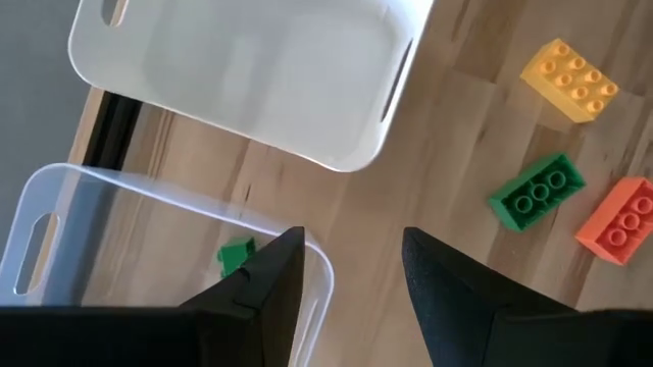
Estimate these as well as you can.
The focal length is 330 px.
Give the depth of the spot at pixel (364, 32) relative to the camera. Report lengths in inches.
10.6 inches

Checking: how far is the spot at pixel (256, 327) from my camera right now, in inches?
2.1 inches

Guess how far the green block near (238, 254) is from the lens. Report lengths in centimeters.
24.5 centimeters

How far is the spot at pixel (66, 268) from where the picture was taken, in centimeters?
25.1 centimeters

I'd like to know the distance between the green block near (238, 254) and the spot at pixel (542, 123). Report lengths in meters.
0.271 meters

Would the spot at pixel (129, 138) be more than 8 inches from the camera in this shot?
yes

